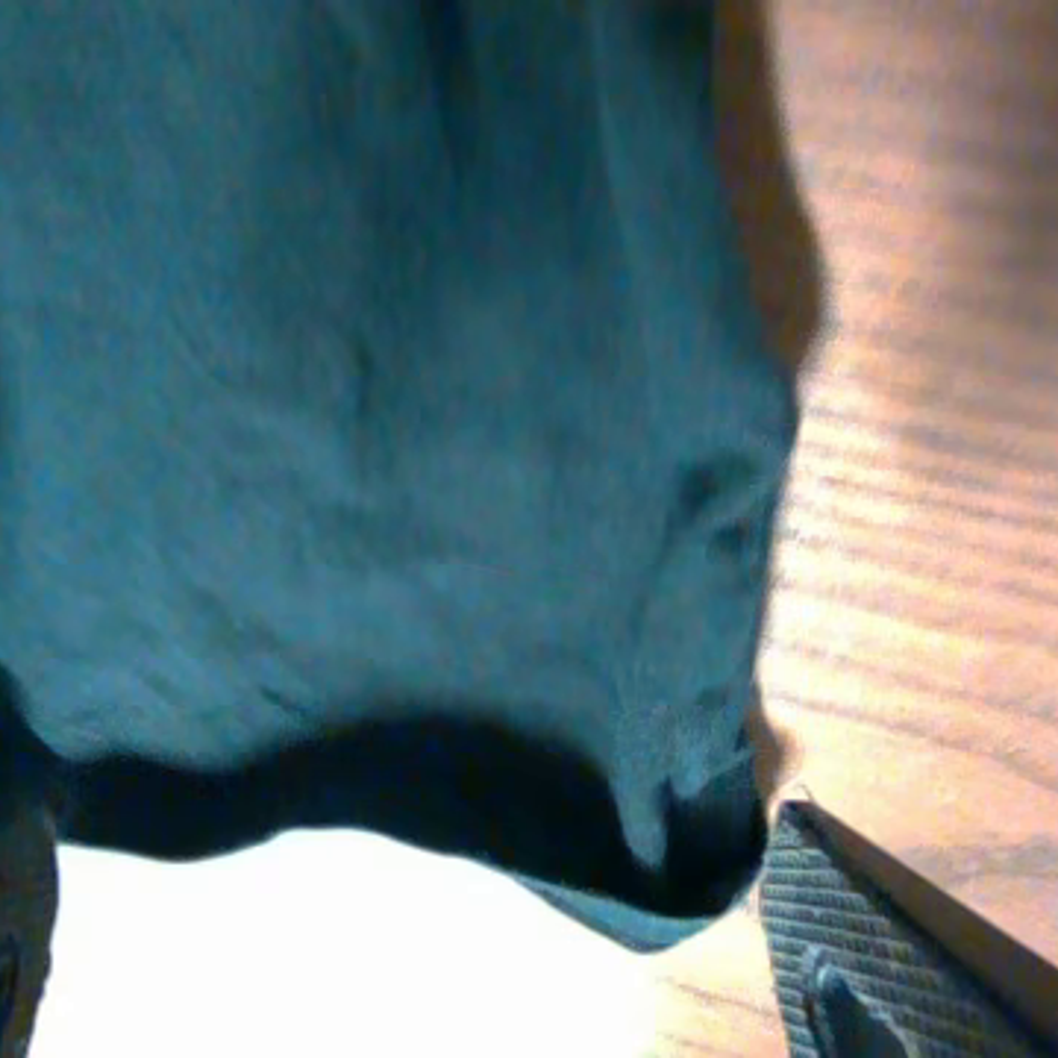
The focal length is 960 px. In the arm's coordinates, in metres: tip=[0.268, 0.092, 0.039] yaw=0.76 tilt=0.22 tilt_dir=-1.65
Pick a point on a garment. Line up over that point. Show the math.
Garment: at (136, 401)
Where the gripper would land: (473, 568)
Offset right in the picture ≈ -0.049 m
Offset up in the picture ≈ 0.023 m
Picture right, in the arm's axes = (cos(yaw), sin(yaw)) = (cos(0.76), sin(0.76)) = (0.725, 0.689)
Picture up, in the arm's axes = (-sin(yaw), cos(yaw)) = (-0.689, 0.725)
Move = offset right * picture right + offset up * picture up = -0.049 * (0.725, 0.689) + 0.023 * (-0.689, 0.725) = (-0.051, -0.017) m
Goal = tip + move = (0.268, 0.092) + (-0.051, -0.017) = (0.217, 0.075) m
Distance to move = sqrt((-0.051)^2 + (-0.017)^2) = 0.054 m
Lined up before the move (within 0.02 m)? 0.054 >= 0.02, so no
